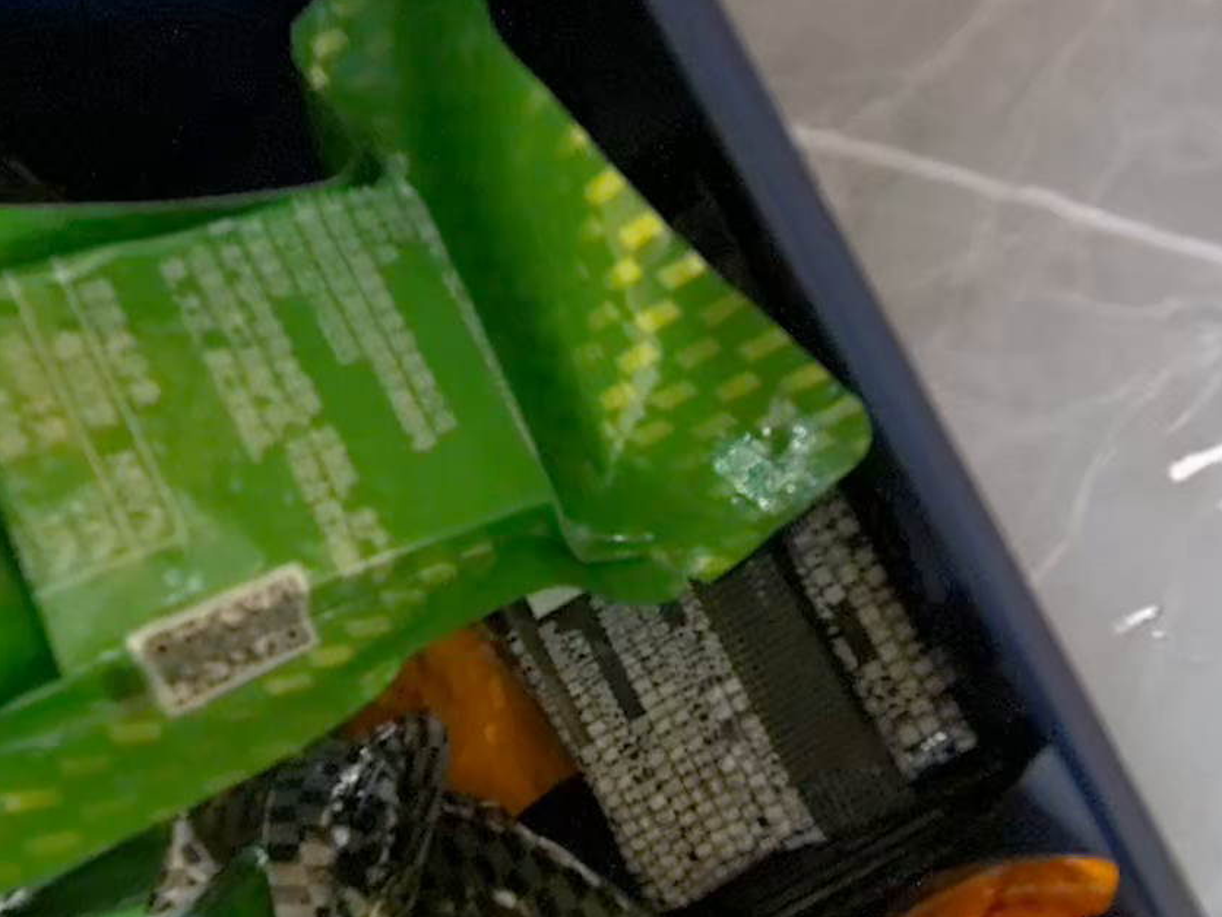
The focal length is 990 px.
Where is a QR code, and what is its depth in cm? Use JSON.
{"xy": [225, 639], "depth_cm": 7.3}
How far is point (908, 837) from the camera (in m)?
0.103
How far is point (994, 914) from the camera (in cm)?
10.5
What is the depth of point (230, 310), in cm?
7.5
